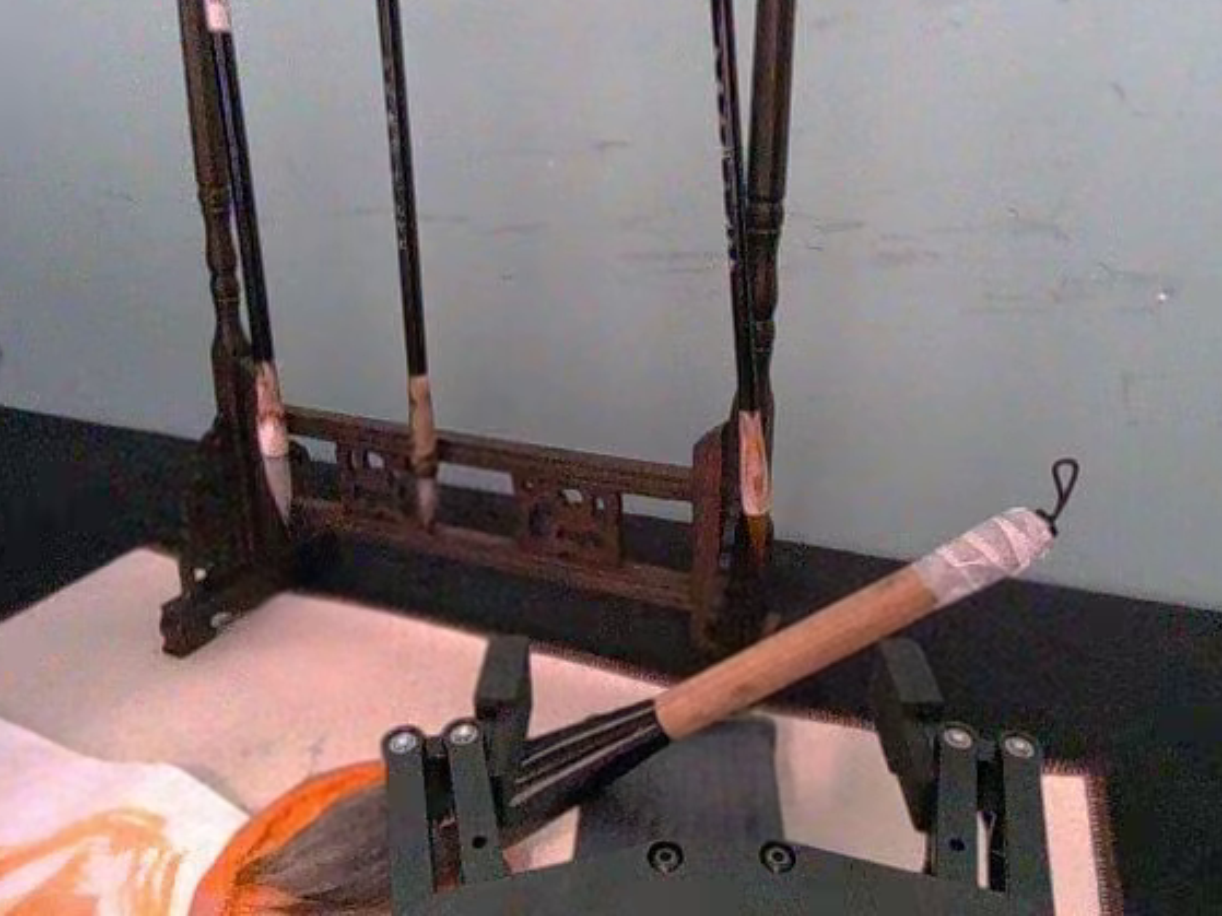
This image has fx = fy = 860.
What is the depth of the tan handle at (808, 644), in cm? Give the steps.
True size ≈ 11.5 cm
Edge pixels: (658, 720), (1045, 525)
Size in pixels = √((1045 - 658)² + (720 - 525)²) = 433 px
Distance from the camera = focal length × true size / size in pixels = 860 × 11.5 / 433 = 22.8 cm
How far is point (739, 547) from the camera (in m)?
0.313
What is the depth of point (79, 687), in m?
0.380
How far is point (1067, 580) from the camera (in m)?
0.457
